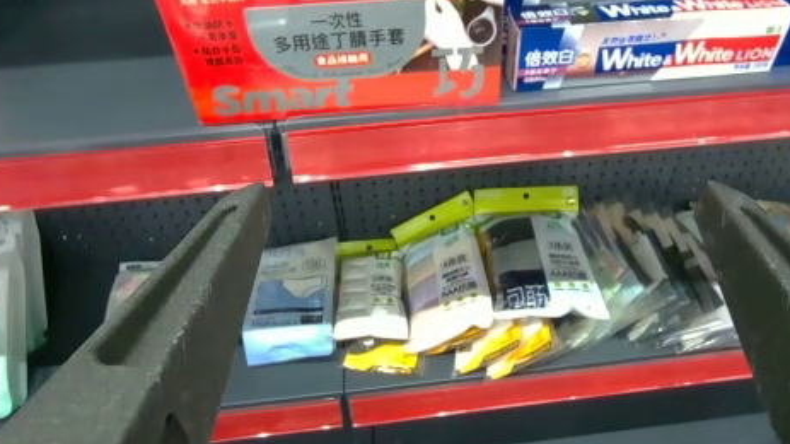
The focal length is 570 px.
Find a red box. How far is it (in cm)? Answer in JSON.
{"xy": [333, 17], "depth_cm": 38.2}
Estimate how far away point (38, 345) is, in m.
0.759
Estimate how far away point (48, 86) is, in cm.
48.4
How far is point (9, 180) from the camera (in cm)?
42.1
